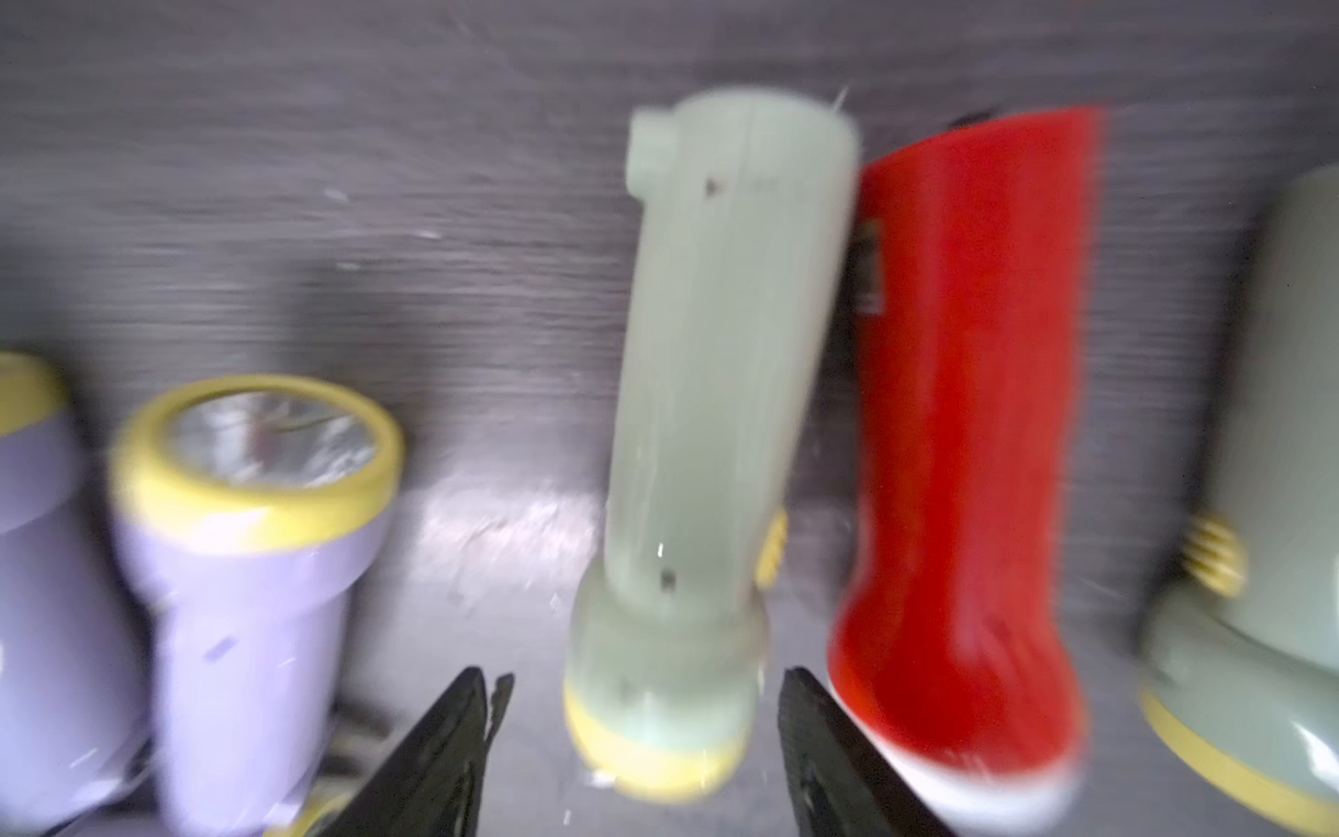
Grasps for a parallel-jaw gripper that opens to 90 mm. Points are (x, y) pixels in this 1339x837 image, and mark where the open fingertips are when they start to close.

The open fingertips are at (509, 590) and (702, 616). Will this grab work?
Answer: No

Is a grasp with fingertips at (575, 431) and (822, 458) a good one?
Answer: Yes

